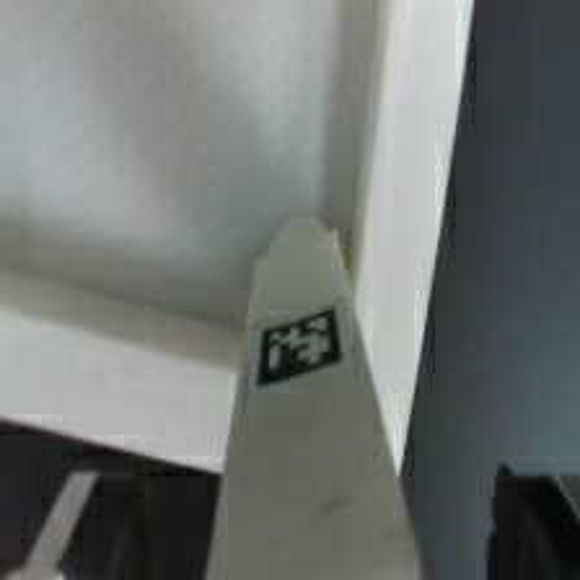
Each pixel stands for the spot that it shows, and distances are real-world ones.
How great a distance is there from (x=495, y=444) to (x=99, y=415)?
179 mm

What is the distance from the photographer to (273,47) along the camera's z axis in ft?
0.548

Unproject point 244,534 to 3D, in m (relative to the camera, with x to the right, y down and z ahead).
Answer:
(-0.007, 0.021, 0.062)

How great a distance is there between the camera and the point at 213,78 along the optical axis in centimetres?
16.9

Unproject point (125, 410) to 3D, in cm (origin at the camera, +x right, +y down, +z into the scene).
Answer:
(-6.7, 2.8, 16.3)

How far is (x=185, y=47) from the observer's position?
0.546 feet

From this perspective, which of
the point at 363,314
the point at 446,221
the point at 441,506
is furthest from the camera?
the point at 441,506

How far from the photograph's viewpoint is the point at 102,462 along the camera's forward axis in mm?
189

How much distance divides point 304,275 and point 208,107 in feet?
0.221

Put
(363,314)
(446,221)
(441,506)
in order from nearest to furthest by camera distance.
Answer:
(363,314) < (446,221) < (441,506)

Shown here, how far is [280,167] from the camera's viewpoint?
175 mm

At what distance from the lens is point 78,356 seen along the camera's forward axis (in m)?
0.160

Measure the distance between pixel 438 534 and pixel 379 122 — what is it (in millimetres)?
128

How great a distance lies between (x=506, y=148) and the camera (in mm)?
175

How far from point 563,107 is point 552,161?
13 millimetres

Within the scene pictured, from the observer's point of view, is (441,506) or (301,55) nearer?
(301,55)

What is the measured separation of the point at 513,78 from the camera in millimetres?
170

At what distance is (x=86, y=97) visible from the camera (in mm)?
169

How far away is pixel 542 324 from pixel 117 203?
0.193 metres

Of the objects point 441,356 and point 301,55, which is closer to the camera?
point 301,55

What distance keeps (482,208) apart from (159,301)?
0.145m

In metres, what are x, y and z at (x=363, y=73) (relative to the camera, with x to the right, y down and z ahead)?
(0.029, -0.049, 0.169)
